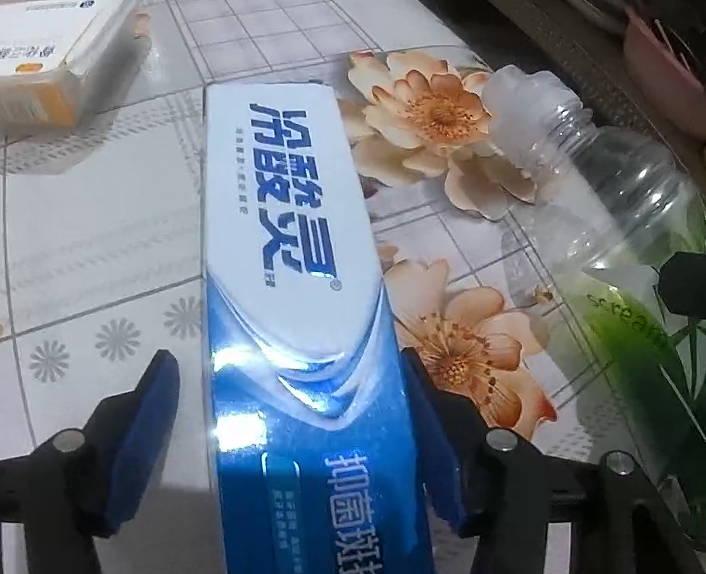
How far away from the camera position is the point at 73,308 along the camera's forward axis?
121mm

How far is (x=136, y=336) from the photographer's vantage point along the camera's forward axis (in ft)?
0.41

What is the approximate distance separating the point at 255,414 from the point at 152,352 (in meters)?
0.05

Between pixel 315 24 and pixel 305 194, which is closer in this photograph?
pixel 305 194

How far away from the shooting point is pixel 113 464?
68 millimetres

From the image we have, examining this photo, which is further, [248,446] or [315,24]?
[315,24]

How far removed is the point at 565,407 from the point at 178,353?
138 mm

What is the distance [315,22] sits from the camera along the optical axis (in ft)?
0.70

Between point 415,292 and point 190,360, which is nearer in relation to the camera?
point 190,360

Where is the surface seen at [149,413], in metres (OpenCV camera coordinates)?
(-0.046, 0.031, 0.089)

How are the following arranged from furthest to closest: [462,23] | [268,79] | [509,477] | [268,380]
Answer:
[462,23] → [268,79] → [268,380] → [509,477]

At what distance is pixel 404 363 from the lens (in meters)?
0.11

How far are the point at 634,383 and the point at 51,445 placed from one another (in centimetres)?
19.6

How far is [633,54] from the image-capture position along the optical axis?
50.0cm

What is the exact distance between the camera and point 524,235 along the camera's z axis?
0.17m

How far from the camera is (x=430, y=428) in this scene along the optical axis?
94 millimetres

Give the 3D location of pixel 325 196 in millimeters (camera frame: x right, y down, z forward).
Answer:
(-8, -27, 126)

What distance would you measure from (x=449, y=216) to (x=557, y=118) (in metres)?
0.06

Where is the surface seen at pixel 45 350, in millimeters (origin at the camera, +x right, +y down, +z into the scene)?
(-98, 23, 113)

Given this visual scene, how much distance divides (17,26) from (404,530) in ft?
0.81

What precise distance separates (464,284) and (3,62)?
214mm

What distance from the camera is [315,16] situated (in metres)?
0.22

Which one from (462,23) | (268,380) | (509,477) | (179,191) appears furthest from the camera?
(462,23)
